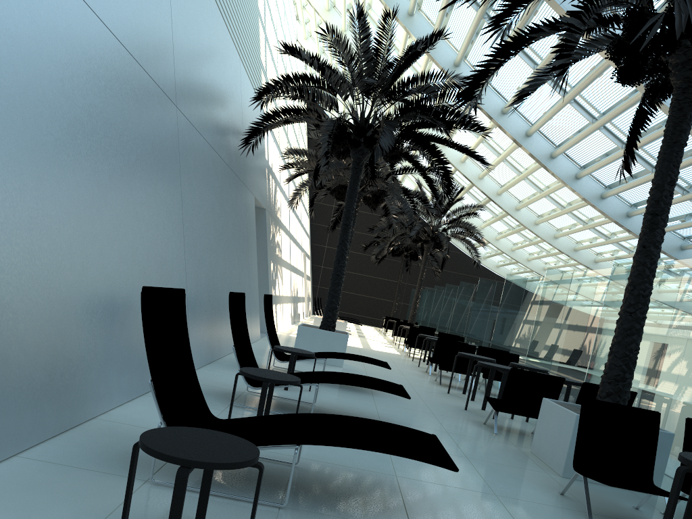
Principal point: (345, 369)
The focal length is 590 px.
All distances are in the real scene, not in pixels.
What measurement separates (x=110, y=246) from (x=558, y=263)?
86.5 ft

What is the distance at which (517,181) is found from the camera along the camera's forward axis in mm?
20654

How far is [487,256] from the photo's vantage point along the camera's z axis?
34.5 m

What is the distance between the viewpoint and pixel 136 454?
9.08ft

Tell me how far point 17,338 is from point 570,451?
487 centimetres

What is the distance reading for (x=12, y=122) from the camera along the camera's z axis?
3.61 m

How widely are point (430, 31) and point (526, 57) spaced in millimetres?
3957

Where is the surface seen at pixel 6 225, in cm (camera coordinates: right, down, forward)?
(-203, -86, 351)

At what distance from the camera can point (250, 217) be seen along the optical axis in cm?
1278

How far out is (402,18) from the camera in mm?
16768

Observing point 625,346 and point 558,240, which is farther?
point 558,240

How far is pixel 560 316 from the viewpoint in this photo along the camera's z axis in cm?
1132

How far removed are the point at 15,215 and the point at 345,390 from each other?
5608mm

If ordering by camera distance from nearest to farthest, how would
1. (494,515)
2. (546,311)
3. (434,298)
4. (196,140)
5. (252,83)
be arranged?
(494,515) → (196,140) → (546,311) → (252,83) → (434,298)

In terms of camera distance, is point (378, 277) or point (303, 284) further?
point (378, 277)

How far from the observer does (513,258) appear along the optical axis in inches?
1165

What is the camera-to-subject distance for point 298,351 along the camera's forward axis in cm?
785

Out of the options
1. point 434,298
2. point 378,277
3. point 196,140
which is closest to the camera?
point 196,140

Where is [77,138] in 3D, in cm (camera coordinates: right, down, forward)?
(-205, -175, 449)

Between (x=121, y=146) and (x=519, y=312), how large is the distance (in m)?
10.7

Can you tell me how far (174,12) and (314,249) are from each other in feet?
94.8

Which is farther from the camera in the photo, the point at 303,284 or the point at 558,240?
the point at 303,284

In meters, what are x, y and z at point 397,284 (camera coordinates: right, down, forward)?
(2.91, -4.74, 33.16)
